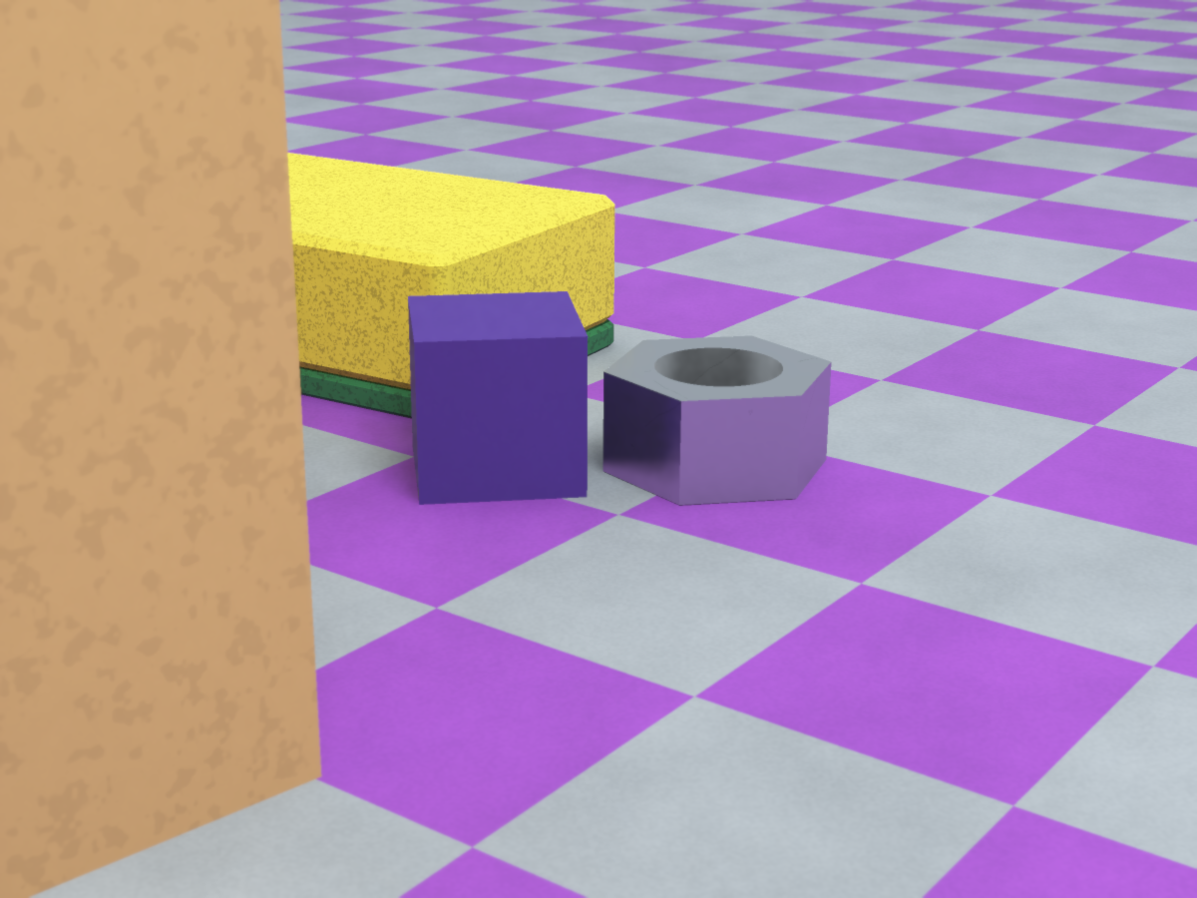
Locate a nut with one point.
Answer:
[716, 423]

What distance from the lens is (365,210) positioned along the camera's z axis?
400 millimetres

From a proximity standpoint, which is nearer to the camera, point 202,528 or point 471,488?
point 202,528

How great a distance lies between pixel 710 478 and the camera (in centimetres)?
33.1

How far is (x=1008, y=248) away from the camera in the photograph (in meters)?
0.519

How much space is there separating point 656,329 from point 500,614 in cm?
16.4

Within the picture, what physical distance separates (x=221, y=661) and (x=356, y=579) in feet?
0.251

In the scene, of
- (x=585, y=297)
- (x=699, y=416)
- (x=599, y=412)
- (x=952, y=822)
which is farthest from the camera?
(x=585, y=297)

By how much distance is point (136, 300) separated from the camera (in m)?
0.204

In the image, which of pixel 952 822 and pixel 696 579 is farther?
pixel 696 579

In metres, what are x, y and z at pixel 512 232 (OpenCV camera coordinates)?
(-0.018, -0.046, 0.383)

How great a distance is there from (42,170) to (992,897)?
137 mm

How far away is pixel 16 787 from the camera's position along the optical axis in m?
0.210

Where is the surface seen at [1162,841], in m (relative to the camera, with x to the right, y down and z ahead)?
(0.071, 0.049, 0.227)

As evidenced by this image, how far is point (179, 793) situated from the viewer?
0.226 metres

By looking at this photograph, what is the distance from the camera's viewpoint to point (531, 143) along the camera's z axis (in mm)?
669

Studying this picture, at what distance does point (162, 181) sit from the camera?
7.96 inches

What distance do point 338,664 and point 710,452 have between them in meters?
0.089
